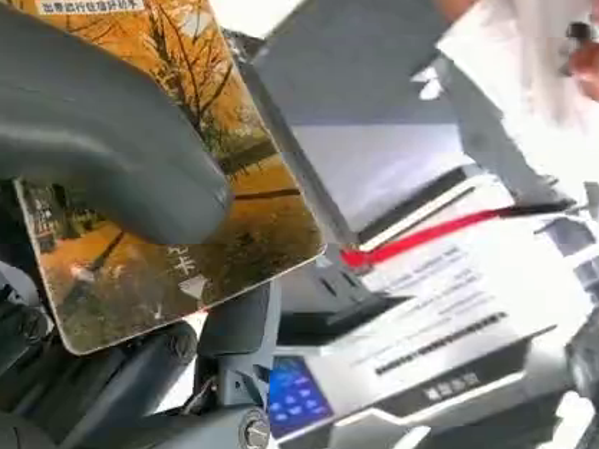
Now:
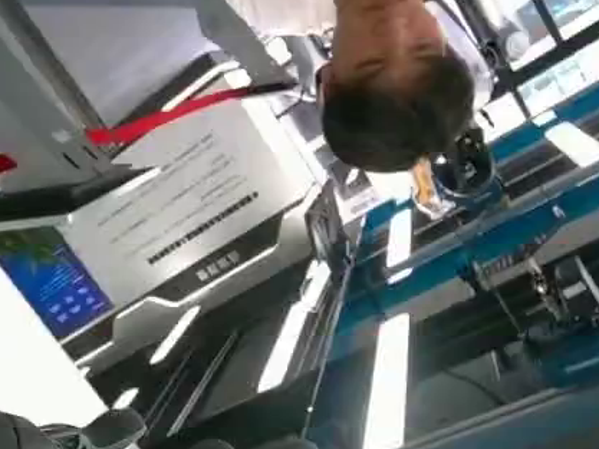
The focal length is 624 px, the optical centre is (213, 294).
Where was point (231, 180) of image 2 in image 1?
[476, 296]
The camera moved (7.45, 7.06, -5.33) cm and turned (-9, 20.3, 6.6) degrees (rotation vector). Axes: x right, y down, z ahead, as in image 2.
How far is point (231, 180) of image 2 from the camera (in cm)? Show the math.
Match in image 1: (476, 296)
Lens distortion: small
With the camera's turn undone = (476, 296) rotated by (9, -20.3, -6.6) degrees = (236, 184)
Shift in x = 236 - 231 = 5 px, too small to triangulate
Depth by eye ~ 825.5 cm
